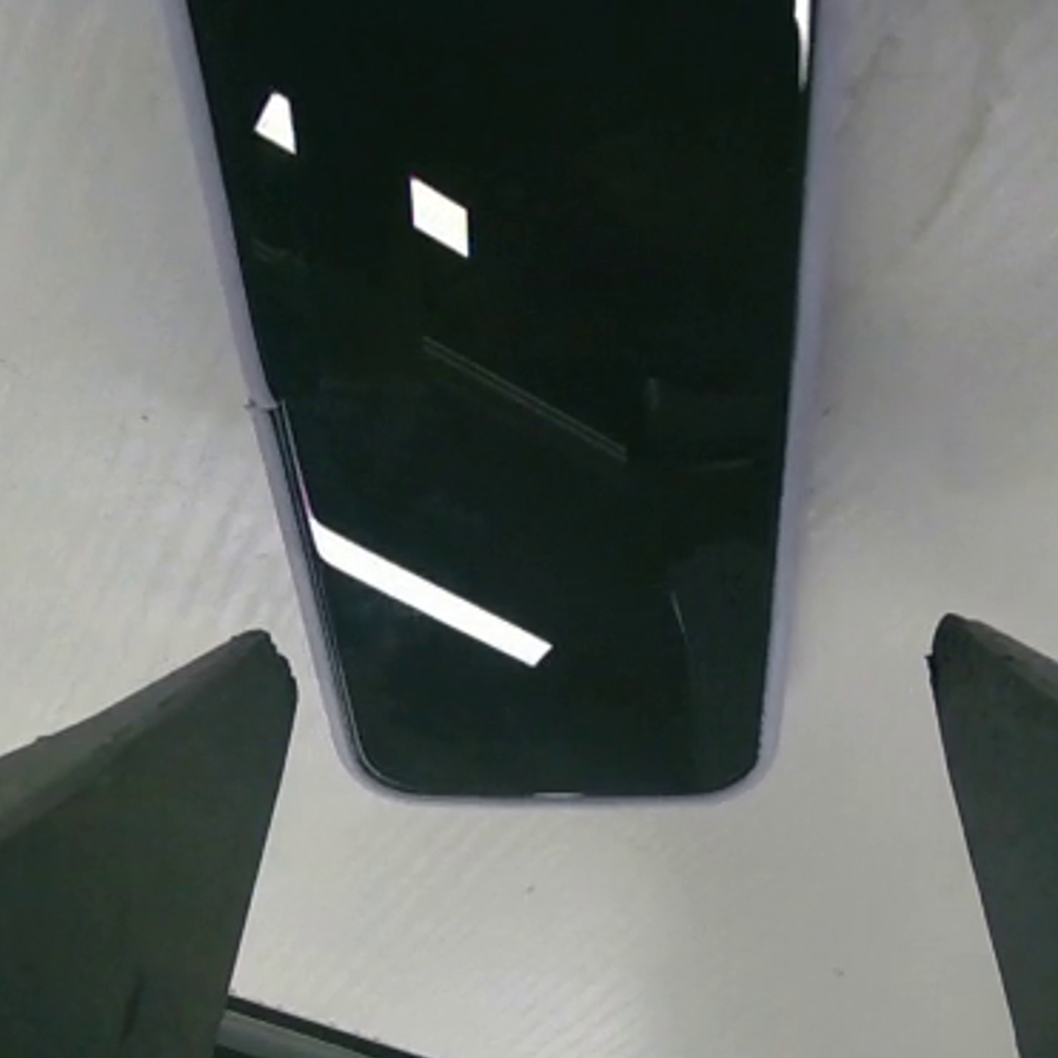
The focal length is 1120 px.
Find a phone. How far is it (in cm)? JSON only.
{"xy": [506, 69], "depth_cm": 12.7}
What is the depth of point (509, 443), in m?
0.158
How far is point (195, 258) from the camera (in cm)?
14.9
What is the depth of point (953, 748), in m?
0.141
